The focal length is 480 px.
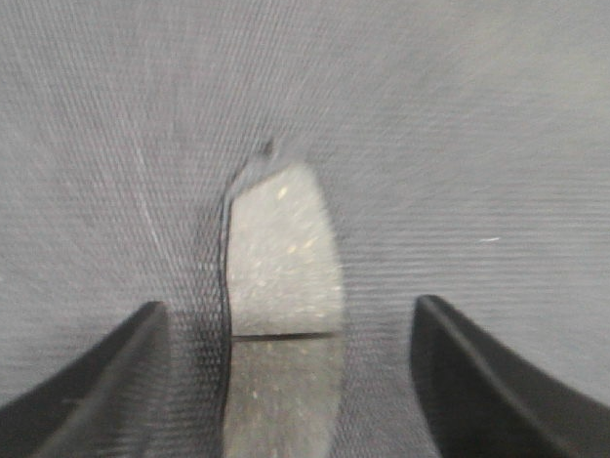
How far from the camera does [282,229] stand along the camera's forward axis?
16.0 centimetres

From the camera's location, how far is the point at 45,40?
0.154 meters

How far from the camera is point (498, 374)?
84 millimetres

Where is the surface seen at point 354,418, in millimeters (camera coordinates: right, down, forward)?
(18, 69, 179)

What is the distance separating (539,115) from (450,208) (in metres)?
0.055

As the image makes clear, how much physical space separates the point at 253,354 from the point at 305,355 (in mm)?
18

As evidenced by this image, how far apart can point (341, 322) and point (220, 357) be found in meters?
0.045

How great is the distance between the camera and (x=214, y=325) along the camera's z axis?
0.547ft

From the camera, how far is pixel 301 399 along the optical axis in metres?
0.161

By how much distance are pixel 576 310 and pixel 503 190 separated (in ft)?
0.189

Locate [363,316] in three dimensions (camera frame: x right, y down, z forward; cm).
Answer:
(2.2, 3.3, 18.0)

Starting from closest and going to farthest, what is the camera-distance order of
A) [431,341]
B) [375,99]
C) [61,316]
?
[431,341]
[61,316]
[375,99]

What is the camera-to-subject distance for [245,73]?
0.169 meters

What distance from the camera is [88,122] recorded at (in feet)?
0.517

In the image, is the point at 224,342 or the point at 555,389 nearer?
the point at 555,389

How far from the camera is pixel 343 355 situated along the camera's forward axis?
17.2 centimetres

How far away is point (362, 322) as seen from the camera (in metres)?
0.180

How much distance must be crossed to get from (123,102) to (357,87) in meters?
0.084

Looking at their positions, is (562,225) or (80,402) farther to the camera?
(562,225)

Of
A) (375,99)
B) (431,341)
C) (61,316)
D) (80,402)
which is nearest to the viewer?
(80,402)

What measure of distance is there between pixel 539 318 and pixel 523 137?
7.3 cm

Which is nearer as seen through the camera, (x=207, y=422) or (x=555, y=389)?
(x=555, y=389)

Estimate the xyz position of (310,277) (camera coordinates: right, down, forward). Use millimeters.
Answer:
(2, 16, 162)
